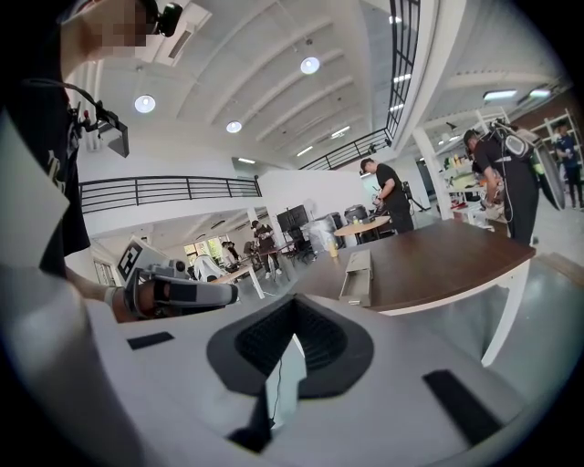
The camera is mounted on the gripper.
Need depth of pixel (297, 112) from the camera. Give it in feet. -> Around 17.9 ft.
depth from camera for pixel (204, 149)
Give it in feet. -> Around 14.6 ft.
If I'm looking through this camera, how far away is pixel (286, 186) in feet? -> Around 17.3 ft.
